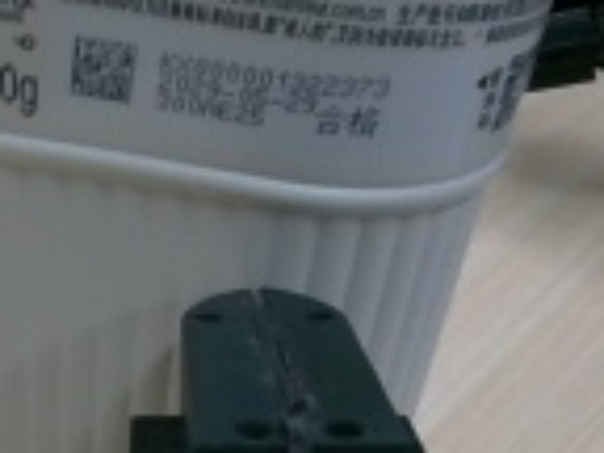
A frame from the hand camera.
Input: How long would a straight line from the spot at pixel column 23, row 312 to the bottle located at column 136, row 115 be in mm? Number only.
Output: 30
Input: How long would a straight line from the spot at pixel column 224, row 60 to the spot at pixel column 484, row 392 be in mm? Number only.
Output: 199
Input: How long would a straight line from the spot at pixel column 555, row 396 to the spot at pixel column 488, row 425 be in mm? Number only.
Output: 31
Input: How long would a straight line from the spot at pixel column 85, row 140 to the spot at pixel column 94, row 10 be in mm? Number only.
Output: 16
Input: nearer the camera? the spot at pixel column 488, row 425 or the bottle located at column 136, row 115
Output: bottle located at column 136, row 115
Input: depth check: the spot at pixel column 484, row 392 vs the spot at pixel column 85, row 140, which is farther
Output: spot at pixel column 484, row 392
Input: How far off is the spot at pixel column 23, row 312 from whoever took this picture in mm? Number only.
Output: 119
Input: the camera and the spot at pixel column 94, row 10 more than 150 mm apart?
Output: No
